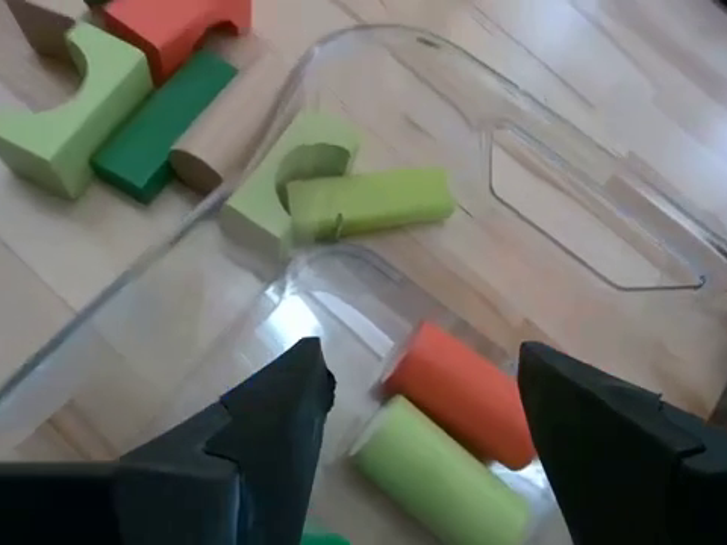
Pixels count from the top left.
Does the spot at (644,315) sit beyond the 31 cm mark from the camera? Answer yes or no. Answer: no
So how far away from us is the spot at (333,35) in this picture, in cm? Number only. Answer: 26.3
Find the distance between the spot at (694,383) and the camera. Measure in cm. Number only. Answer: 23.5
For the log: distance between the spot at (5,120) and the spot at (694,383), in cm? Number only. Answer: 31.6
